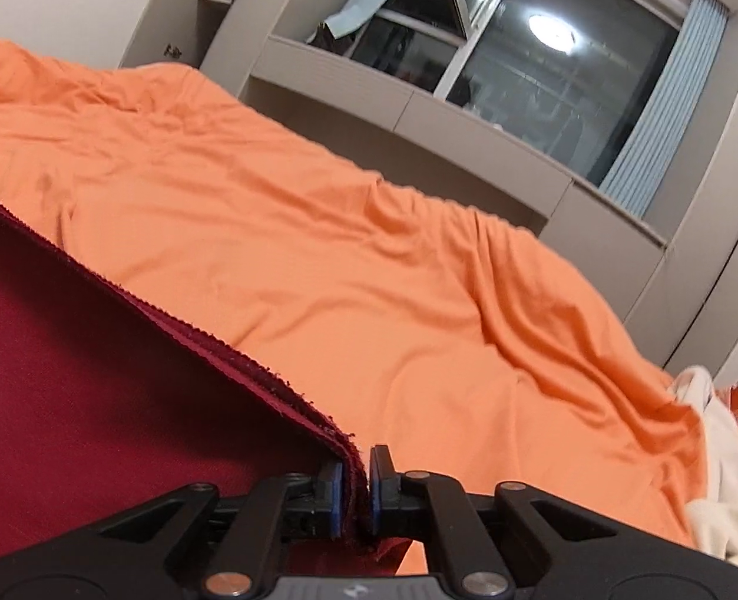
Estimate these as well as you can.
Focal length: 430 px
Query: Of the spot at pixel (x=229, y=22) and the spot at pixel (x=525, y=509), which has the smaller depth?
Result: spot at pixel (x=525, y=509)
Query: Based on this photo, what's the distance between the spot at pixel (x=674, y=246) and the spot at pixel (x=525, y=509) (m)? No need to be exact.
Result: 1.77
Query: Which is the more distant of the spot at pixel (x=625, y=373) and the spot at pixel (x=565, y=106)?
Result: spot at pixel (x=565, y=106)
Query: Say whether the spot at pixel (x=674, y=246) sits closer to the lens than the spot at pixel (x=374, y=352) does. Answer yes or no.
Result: No
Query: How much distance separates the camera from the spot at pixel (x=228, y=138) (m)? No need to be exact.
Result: 0.93
